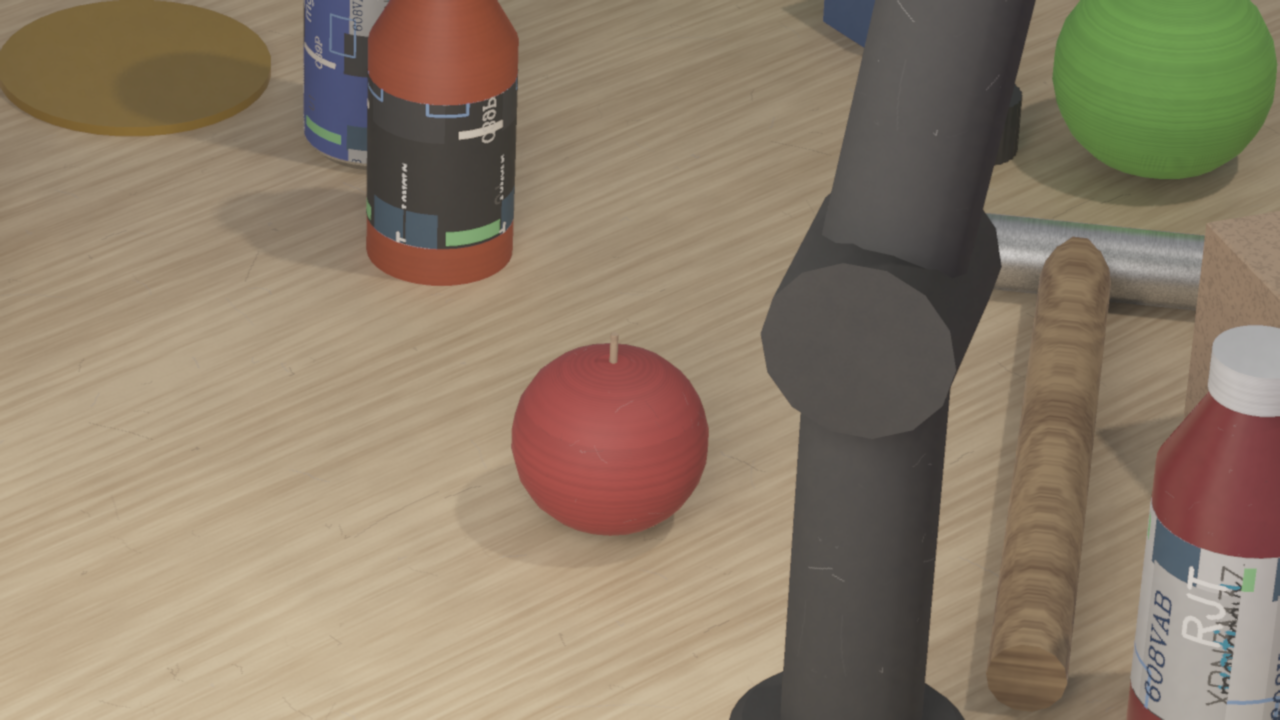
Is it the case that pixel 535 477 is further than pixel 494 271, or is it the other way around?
pixel 494 271

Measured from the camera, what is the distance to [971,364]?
5.294 ft

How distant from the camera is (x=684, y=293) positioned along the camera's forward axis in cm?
164.7

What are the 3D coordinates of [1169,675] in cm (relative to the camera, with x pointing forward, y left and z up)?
(140.3, -15.9, -9.5)

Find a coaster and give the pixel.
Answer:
[134, 68]

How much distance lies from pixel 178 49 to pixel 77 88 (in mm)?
49

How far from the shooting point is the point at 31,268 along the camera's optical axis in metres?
1.644

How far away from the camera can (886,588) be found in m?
1.321

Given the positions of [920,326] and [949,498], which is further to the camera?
[949,498]

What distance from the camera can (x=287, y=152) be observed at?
1723 mm

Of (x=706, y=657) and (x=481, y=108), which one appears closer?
(x=706, y=657)

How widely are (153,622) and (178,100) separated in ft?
1.106

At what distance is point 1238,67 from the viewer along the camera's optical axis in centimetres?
169.0

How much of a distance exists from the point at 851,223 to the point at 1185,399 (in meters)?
0.362

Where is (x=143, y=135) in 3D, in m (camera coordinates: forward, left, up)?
(1.729, 0.184, 0.083)

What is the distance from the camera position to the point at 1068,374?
1.562 meters

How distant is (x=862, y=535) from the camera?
1.311 meters

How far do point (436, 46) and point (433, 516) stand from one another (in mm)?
178
